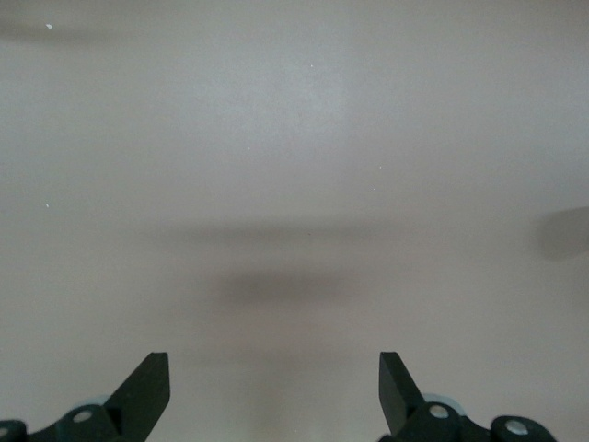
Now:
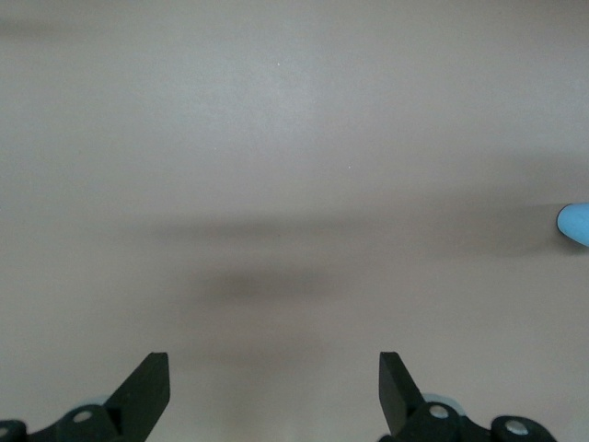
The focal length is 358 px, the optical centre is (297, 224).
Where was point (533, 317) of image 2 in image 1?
[567, 322]
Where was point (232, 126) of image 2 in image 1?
[265, 126]
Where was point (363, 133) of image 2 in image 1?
[394, 134]
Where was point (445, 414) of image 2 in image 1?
on the gripper
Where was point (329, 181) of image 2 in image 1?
[360, 181]
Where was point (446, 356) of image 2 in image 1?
[475, 360]
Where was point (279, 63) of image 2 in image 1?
[312, 65]
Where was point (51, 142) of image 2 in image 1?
[95, 141]
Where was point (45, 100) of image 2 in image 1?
[90, 102]
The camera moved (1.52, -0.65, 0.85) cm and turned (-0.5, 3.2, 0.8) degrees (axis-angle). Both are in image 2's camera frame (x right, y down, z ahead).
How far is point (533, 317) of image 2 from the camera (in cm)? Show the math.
Same point in image 1: (567, 322)
Lens distortion: small
With the camera's turn undone = (567, 322) rotated by (0.5, -3.2, -0.8) degrees = (538, 311)
Shift in y = 311 - 317 = -6 px, too small to triangulate
Depth by eye ≈ 62.6 cm
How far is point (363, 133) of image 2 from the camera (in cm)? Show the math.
Same point in image 1: (394, 134)
Lens distortion: small
With the camera's turn undone = (394, 134) rotated by (0.5, -3.2, -0.8) degrees = (372, 131)
Shift in x = 372 - 363 = 9 px, too small to triangulate
Depth by eye ≈ 51.9 cm
